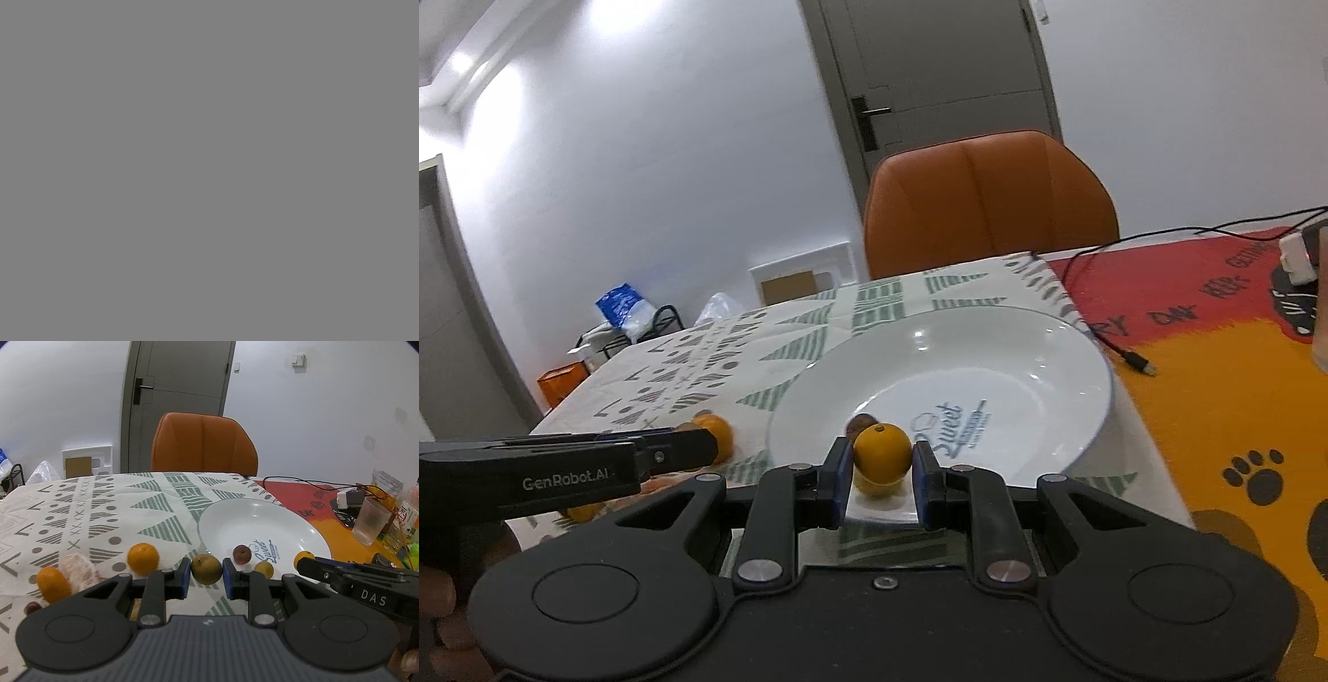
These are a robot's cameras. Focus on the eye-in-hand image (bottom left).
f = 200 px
**Question:** Would you say the plastic cup located at (x=370, y=522) or the orange chair located at (x=204, y=443) is farther from the camera? Tell me briefly.
**Answer:** The orange chair.

**Question:** Say the depth of the peeled citrus located at (x=77, y=569). (Unit: cm) Tell me briefly.
**Answer:** The camera is 18.5 centimeters from the peeled citrus located at (x=77, y=569).

**Question:** Which of the surface at (x=76, y=429) or the dark red fruit located at (x=242, y=554) is the shorter distance from the camera? Tell me briefly.
**Answer:** Pretty sure it's the dark red fruit located at (x=242, y=554).

**Question:** Which is closer: the white plate located at (x=262, y=514), the greenish-brown fruit located at (x=206, y=568)? Tell me briefly.
**Answer:** The greenish-brown fruit is the nearer one.

**Question:** The surface at (x=167, y=382) and the surface at (x=281, y=460): which of them is farther from the lens? Tell me briefly.
**Answer:** The farther one is the surface at (x=167, y=382).

